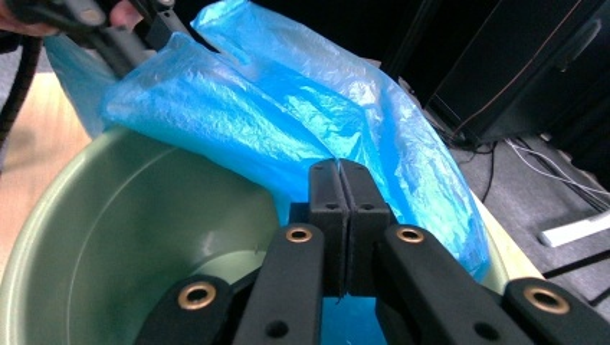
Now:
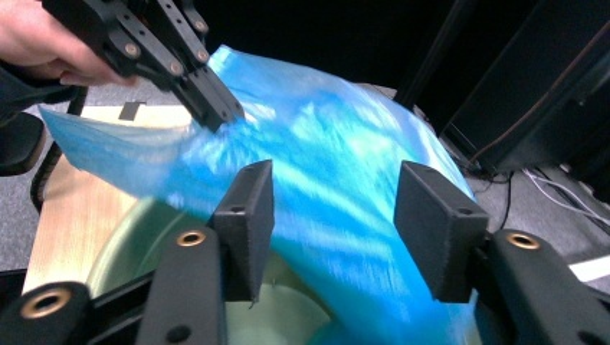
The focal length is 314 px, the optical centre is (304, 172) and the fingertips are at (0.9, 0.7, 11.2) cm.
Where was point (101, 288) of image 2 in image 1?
[41, 236]
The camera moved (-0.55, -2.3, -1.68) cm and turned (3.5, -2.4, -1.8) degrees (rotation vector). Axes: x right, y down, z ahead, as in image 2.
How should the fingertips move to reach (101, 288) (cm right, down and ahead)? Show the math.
In image 1: (41, 236)
Lens distortion: small
Corrected for the turn = (41, 236) rotated by (-3.5, 2.4, 1.8) degrees = (57, 246)
Shift in x = 57 − 101 = -44 px
Pixels from centre = 57 − 304 = -247 px
Depth = (focal length × move right − pixels from centre × move ahead) / shift = (314 × (-0.55) − (-247) × (-1.68)) / (-44) = (-172.7 − 414.96) / (-44) = -587.66 / (-44) = 13.4 cm
Right of the camera = (x − centre x) × depth / focal length = (101 − 304) × 13.4 / 314 = -8.7 cm
Down from the camera = (y − centre y) × depth / focal length = (288 − 172) × 13.4 / 314 = 5.0 cm
From the fingertips = (right, down, depth) − fingertips = (-8.7, 5.0, 13.4) − (0.9, 0.7, 11.2) = (-9.6, 4.3, 2.2) cm
Would the fingertips close on that exact spot? no
